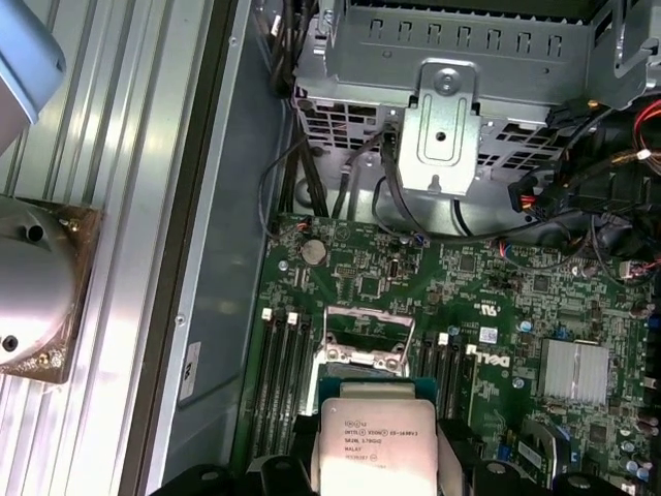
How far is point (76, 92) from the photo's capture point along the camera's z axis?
0.39m

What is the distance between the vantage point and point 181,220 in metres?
0.19

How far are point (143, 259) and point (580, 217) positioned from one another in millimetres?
368

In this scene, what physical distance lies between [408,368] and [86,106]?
0.38 m

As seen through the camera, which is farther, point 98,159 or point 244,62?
point 98,159

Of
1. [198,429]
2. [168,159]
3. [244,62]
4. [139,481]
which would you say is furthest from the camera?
[168,159]

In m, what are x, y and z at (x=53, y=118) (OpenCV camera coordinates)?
(-0.265, -0.129, 0.386)

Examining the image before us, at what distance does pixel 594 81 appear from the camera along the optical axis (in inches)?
9.57

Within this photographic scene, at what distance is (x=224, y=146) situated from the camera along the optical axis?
203mm

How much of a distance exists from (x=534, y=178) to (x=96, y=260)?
0.37 m

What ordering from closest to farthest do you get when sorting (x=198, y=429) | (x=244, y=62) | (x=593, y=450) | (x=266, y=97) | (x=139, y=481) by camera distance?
(x=139, y=481) → (x=244, y=62) → (x=198, y=429) → (x=266, y=97) → (x=593, y=450)

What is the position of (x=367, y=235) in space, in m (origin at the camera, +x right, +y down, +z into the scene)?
(0.030, -0.015, 0.334)

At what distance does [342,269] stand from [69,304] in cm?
23.8

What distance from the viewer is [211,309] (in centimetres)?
23.9

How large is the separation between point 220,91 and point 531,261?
0.26 meters

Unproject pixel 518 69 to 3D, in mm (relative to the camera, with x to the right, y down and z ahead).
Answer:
(119, -116, 256)

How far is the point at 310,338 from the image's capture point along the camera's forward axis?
32.7 cm

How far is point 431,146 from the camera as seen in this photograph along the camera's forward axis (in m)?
0.26

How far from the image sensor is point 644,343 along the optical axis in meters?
0.31

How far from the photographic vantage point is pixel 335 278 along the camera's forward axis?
1.088ft

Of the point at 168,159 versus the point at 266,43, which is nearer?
the point at 266,43

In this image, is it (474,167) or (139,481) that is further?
(474,167)

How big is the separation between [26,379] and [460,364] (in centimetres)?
37.7
